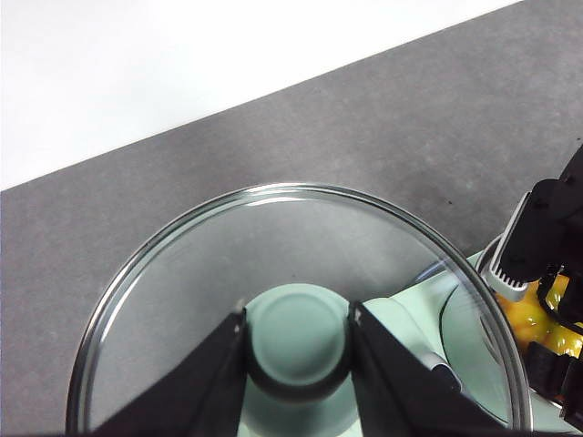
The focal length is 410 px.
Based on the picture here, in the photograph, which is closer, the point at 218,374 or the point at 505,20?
the point at 218,374

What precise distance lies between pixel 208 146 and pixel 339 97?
0.691 feet

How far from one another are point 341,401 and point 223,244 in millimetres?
352

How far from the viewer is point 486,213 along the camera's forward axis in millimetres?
522

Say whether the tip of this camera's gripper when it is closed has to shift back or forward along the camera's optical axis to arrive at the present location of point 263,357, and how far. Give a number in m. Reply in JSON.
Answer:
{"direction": "back", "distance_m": 0.019}

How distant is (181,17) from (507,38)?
52.9 centimetres

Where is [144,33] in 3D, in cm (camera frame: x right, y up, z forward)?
(-17.8, 21.5, 48.0)

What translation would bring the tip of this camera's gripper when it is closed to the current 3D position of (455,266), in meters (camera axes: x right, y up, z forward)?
(0.063, 0.010, 0.048)

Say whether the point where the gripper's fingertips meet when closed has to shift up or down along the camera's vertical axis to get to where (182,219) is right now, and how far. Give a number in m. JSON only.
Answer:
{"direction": "up", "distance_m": 0.029}

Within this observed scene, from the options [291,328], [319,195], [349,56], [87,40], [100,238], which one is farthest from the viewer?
[349,56]

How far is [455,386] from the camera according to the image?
0.961 feet

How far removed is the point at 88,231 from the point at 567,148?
64.2cm

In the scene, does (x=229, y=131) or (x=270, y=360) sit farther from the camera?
(x=229, y=131)

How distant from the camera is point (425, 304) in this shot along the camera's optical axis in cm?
41.8

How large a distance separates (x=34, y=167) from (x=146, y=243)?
0.49 meters

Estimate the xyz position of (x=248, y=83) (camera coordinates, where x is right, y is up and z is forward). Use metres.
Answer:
(-0.074, 0.200, 0.610)

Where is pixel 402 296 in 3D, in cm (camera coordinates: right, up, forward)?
(10.7, -8.0, 42.7)

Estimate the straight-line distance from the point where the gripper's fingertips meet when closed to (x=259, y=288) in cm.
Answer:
35.4

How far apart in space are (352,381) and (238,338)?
0.03m

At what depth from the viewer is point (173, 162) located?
0.58 metres

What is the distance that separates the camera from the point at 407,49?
68.2cm

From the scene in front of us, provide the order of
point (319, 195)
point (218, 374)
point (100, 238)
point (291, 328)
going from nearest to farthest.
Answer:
1. point (218, 374)
2. point (291, 328)
3. point (319, 195)
4. point (100, 238)

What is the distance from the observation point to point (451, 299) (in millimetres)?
407

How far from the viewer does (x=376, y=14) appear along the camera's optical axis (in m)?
0.62

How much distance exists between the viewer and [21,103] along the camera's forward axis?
1.567 ft

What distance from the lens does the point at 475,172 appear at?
0.55m
